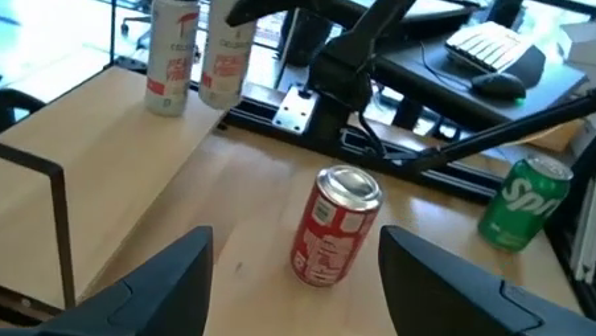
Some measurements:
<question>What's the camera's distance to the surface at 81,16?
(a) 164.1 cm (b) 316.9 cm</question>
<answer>(b) 316.9 cm</answer>
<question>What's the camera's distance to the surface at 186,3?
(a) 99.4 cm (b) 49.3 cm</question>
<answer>(b) 49.3 cm</answer>
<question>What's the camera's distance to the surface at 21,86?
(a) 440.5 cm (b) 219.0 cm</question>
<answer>(b) 219.0 cm</answer>
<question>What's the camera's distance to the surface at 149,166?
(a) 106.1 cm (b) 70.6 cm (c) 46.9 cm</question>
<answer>(c) 46.9 cm</answer>
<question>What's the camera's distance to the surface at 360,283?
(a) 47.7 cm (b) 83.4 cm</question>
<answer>(a) 47.7 cm</answer>
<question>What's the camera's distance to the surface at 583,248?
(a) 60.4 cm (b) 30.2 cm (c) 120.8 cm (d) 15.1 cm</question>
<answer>(a) 60.4 cm</answer>
